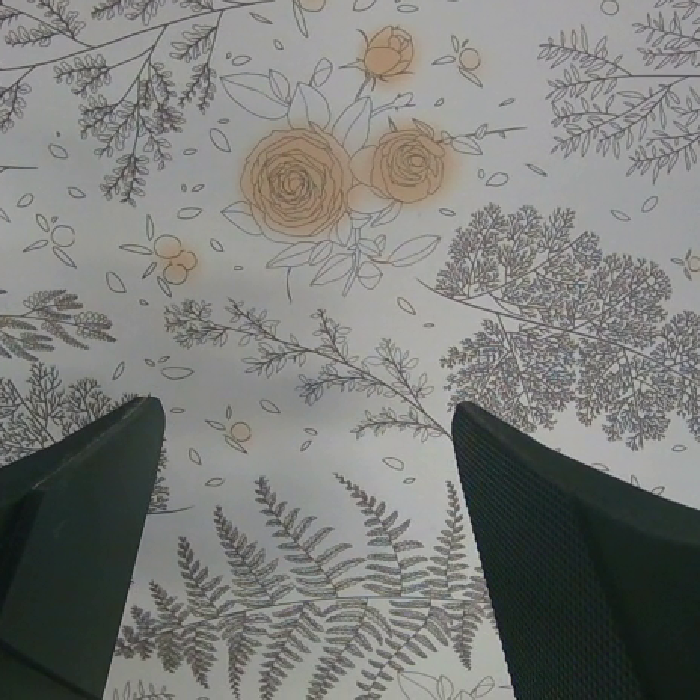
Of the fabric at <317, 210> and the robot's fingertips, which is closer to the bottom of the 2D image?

The robot's fingertips

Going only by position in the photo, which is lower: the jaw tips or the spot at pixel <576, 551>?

The spot at pixel <576, 551>

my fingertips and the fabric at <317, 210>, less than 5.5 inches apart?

Yes

